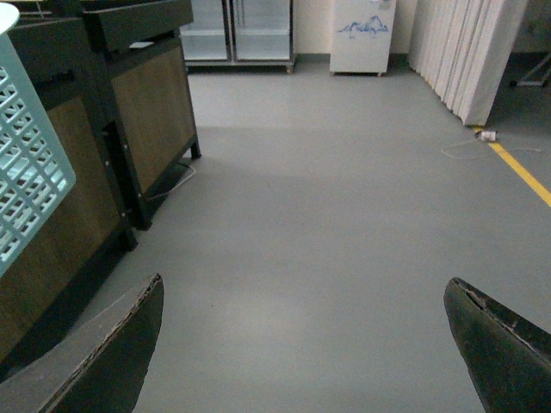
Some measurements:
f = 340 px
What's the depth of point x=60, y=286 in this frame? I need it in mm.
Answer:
829 mm
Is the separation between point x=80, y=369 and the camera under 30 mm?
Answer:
no
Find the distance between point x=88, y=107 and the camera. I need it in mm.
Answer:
906 mm
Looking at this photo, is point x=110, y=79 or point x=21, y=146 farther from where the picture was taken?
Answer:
point x=110, y=79
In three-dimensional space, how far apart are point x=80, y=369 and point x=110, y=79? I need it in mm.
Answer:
1115 mm
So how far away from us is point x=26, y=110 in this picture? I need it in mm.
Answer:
346 mm
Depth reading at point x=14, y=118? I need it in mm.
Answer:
332 mm
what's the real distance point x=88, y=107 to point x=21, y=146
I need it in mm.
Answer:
651 mm
